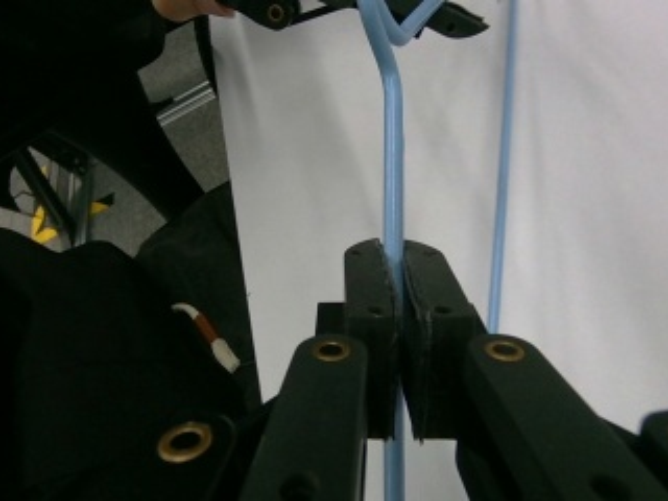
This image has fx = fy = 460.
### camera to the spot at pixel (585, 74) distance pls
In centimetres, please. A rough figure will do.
22 cm.

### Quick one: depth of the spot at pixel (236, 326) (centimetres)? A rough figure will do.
31 cm.

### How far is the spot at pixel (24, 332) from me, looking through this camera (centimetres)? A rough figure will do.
27 cm.

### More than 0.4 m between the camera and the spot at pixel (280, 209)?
No.

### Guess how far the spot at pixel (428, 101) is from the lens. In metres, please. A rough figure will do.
0.25 m.

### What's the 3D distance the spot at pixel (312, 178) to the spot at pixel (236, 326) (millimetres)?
119 mm.

